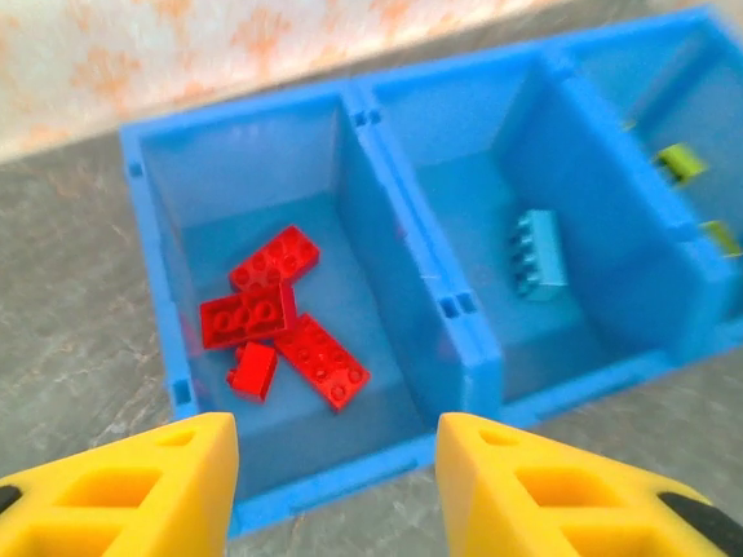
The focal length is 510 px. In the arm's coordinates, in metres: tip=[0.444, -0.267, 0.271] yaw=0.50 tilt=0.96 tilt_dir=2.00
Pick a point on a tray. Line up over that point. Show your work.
Tray: at (153, 273)
Where the gripper would land: (302, 495)
Offset right in the picture ≈ -0.083 m
Offset up in the picture ≈ 0.102 m
Picture right, in the arm's axes = (cos(yaw), sin(yaw)) = (cos(0.50), sin(0.50)) = (0.878, 0.479)
Picture up, in the arm's axes = (-sin(yaw), cos(yaw)) = (-0.479, 0.878)
Move = offset right * picture right + offset up * picture up = -0.083 * (0.878, 0.479) + 0.102 * (-0.479, 0.878) = (-0.122, 0.050) m
New position = tip + move = (0.444, -0.267) + (-0.122, 0.050) = (0.322, -0.217) m
Length of the move = sqrt((-0.122)^2 + 0.050^2) = 0.132 m
Lined up before moving (within 0.02 m)? 0.132 >= 0.02, so no
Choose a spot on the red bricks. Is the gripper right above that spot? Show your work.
Red bricks: at (278, 323)
Where the gripper would land: (302, 495)
Offset right in the picture ≈ -0.018 m
Offset up in the picture ≈ 0.107 m
Picture right, in the arm's axes = (cos(yaw), sin(yaw)) = (cos(0.50), sin(0.50)) = (0.878, 0.479)
Picture up, in the arm's axes = (-sin(yaw), cos(yaw)) = (-0.479, 0.878)
Move = offset right * picture right + offset up * picture up = -0.018 * (0.878, 0.479) + 0.107 * (-0.479, 0.878) = (-0.067, 0.085) m
New position = tip + move = (0.444, -0.267) + (-0.067, 0.085) = (0.377, -0.182) m
Length of the move = sqrt((-0.067)^2 + 0.085^2) = 0.108 m
Lined up (within 0.02 m)? 0.108 >= 0.02, so no
